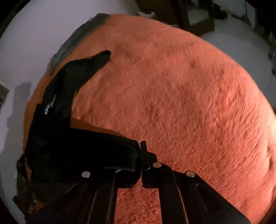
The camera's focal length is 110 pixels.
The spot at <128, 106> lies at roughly 6.0 inches from the camera.
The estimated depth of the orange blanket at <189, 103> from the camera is 4.7 inches.
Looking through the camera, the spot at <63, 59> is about 16.9 inches away.
